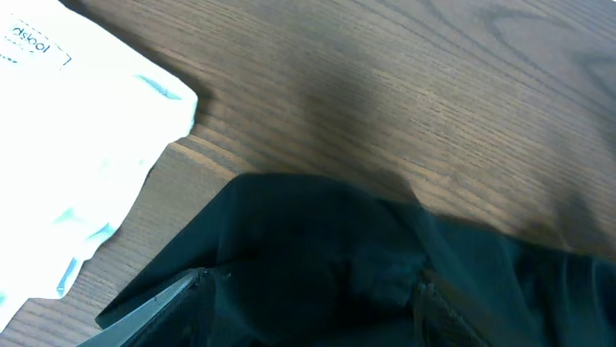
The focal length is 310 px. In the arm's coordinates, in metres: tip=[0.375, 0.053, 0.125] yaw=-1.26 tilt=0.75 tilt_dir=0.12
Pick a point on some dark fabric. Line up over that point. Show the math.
Dark fabric: at (320, 253)
Spot straight below the gripper: (276, 272)
Error right in the image ≈ 0.030 m
Error up in the image ≈ 0.012 m
Image right, in the arm's axes = (cos(yaw), sin(yaw)) = (cos(-1.26), sin(-1.26)) = (0.306, -0.952)
Image up, in the arm's axes = (-sin(yaw), cos(yaw)) = (0.952, 0.306)
Move = error right · image right + error up · image up = 0.030 · (0.306, -0.952) + 0.012 · (0.952, 0.306) = (0.021, -0.025) m
Target = tip + move = (0.375, 0.053) + (0.021, -0.025) = (0.396, 0.028) m
Length of the move = √(0.021² + (-0.025)²) = 0.033 m
Already lined up (within 0.02 m)? 0.033 ≥ 0.02, so no
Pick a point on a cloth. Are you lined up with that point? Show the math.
Cloth: at (97, 107)
Spot straight below the gripper: (276, 272)
Error right in the image ≈ -0.119 m
Error up in the image ≈ 0.098 m
Image right, in the arm's axes = (cos(yaw), sin(yaw)) = (cos(-1.26), sin(-1.26)) = (0.306, -0.952)
Image up, in the arm's axes = (-sin(yaw), cos(yaw)) = (0.952, 0.306)
Move = error right · image right + error up · image up = -0.119 · (0.306, -0.952) + 0.098 · (0.952, 0.306) = (0.057, 0.143) m
Target = tip + move = (0.375, 0.053) + (0.057, 0.143) = (0.432, 0.196) m
Length of the move = √(0.057² + 0.143²) = 0.154 m
Lined up (within 0.02 m)? 0.154 ≥ 0.02, so no
